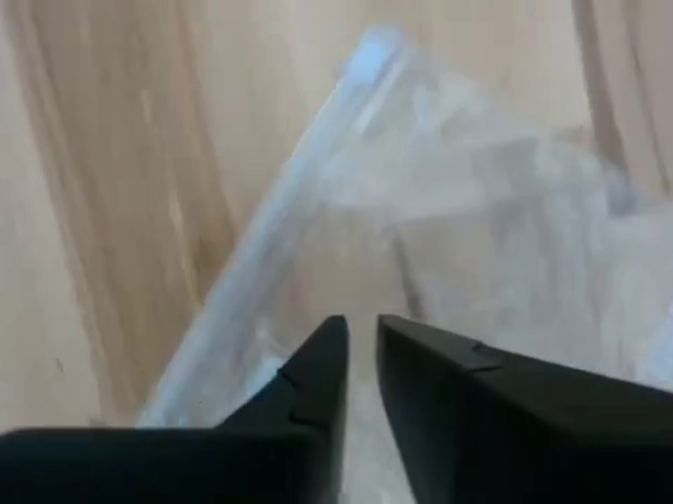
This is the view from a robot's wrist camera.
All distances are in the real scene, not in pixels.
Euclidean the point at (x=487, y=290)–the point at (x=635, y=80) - 81 mm.
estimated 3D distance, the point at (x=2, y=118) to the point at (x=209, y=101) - 62 mm.
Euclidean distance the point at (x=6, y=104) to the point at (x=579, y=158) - 177 mm.
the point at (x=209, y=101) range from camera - 135 mm.
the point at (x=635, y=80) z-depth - 147 mm.
